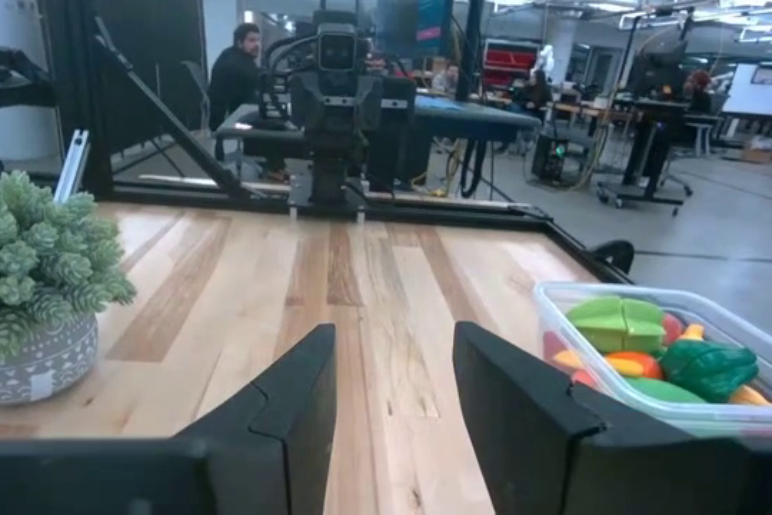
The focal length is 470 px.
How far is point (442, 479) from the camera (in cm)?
29.2
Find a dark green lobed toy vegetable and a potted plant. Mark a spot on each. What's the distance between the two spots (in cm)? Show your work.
Dark green lobed toy vegetable: pixel (708, 366), depth ≈ 32.8 cm
Potted plant: pixel (9, 276), depth ≈ 26.5 cm
Difference in the image plane ≈ 45.5 cm
Depth difference = 32.8 − 26.5 = 6.3 cm
Straight-line distance = √(difference in the image plane² + depth difference²) = √(45.5² + 6.3²) = 45.9 cm
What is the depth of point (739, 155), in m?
5.237
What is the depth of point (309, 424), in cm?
7.2
